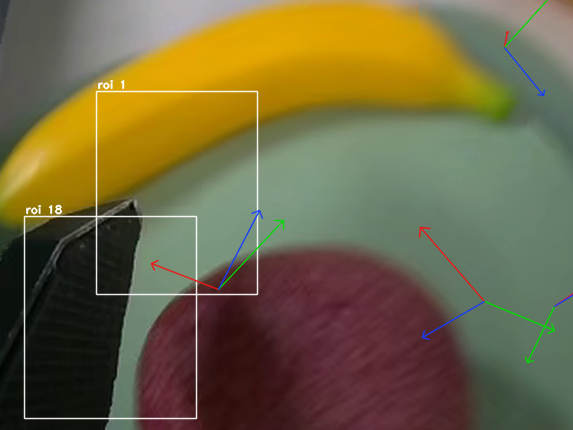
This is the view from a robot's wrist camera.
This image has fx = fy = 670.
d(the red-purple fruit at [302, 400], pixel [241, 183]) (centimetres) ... 10.7
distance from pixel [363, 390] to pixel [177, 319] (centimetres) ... 3.6
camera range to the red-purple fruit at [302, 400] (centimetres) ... 11.2
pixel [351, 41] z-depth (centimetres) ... 20.1
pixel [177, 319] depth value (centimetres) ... 12.3
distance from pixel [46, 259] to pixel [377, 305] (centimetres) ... 6.3
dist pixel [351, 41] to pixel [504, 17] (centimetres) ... 7.9
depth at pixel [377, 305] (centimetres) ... 11.8
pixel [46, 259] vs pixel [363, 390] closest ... pixel [46, 259]
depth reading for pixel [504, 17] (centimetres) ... 24.5
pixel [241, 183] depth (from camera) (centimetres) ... 21.0
